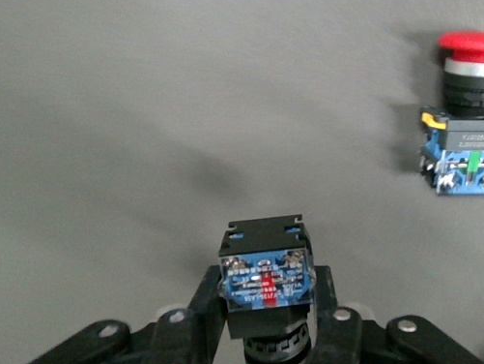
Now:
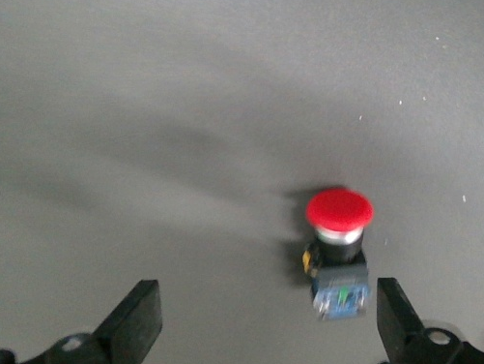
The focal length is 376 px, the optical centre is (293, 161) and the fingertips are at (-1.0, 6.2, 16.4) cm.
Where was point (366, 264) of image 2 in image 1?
out of view
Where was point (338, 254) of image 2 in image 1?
[475, 100]
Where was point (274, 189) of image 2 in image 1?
[393, 26]
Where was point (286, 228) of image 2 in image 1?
[401, 85]
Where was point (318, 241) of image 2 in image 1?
[446, 88]
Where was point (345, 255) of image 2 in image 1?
out of view
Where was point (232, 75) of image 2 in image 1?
out of view
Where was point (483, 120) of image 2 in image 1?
out of view
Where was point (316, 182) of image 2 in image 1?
[448, 20]
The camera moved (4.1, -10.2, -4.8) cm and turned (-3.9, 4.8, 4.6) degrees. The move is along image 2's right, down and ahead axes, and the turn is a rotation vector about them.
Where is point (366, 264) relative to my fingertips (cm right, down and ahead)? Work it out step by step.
Same point in image 1: out of view, so can't triangulate
Depth by eye ≈ 23.0 cm
Right of the camera = (x − centre x) × depth ÷ focal length = (366 − 293) × 23.0 ÷ 376 = 4.5 cm
Down from the camera = (y − centre y) × depth ÷ focal length = (264 − 161) × 23.0 ÷ 376 = 6.3 cm
Offset = (right, down, depth) − fingertips = (4.5, 6.3, 23.0) − (-1.0, 6.2, 16.4) = (5.5, 0.1, 6.6) cm
Between the fingers? no
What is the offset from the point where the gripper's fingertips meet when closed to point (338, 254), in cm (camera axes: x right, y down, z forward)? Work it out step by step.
Same point in image 1: (475, 100)
Lens distortion: small
Corrected for the turn = (475, 100) rotated by (3.9, -4.8, -4.6) degrees = (434, 63)
Shift in y = 63 − 254 = -191 px
Pixels from centre = 63 − 161 = -98 px
Depth = (focal length × move down − pixels from centre × move ahead) ÷ shift = (376 × (-10.2) − (-98) × (-4.8)) ÷ (-191) = (-3835.2 − 470.4) ÷ (-191) = -4305.6 ÷ (-191) = 22.5 cm
Right of the camera = (x − centre x) × depth ÷ focal length = (338 − 293) × 22.5 ÷ 376 = 2.7 cm
Down from the camera = (y − centre y) × depth ÷ focal length = (254 − 161) × 22.5 ÷ 376 = 5.6 cm
Offset = (right, down, depth) − fingertips = (2.7, 5.6, 22.5) − (-1.0, 6.2, 16.4) = (3.7, -0.6, 6.1) cm
Between the fingers? no
